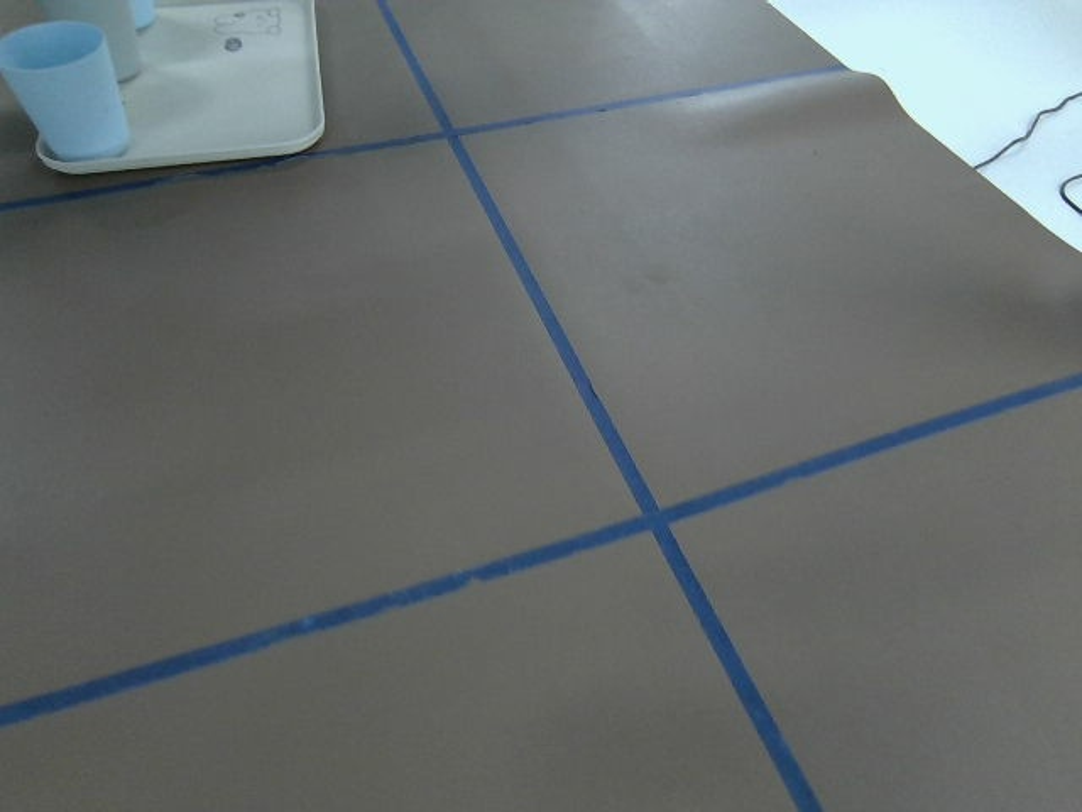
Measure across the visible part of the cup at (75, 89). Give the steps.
Physical size ≈ 6.9 cm
Edges: (21, 104), (116, 79)
Size in pixels = √((116 − 21)² + (104 − 79)²) = 98 px
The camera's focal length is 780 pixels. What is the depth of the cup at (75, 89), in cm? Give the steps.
Depth = focal length × physical size ÷ size in pixels = 780 × 6.9 ÷ 98 = 54.9 cm
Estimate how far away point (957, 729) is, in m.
0.354
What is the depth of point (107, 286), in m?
0.527
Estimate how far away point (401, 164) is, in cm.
62.9
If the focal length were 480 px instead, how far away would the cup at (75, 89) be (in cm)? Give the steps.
Depth = focal length × physical size ÷ size in pixels = 480 × 6.9 ÷ 98 = 33.8 cm
